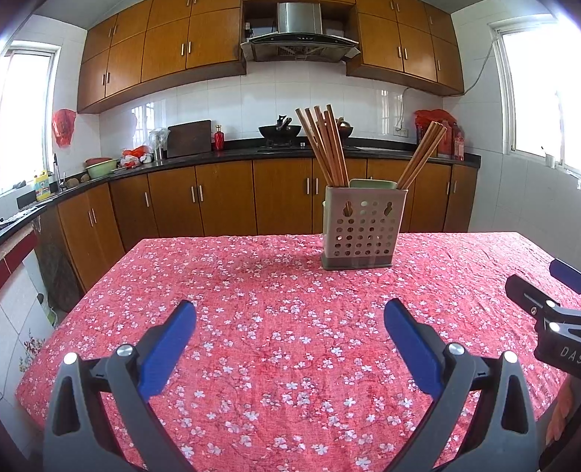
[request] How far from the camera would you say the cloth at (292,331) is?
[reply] Approximately 0.26 m.
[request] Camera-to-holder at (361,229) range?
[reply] It's roughly 0.35 m from the lens.
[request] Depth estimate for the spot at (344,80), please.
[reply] Roughly 1.65 m from the viewpoint.
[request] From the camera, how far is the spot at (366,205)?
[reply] Roughly 0.33 m from the viewpoint.
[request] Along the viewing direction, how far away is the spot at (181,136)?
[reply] Roughly 1.68 m.
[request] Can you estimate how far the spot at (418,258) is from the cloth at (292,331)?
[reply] About 0.30 m apart.
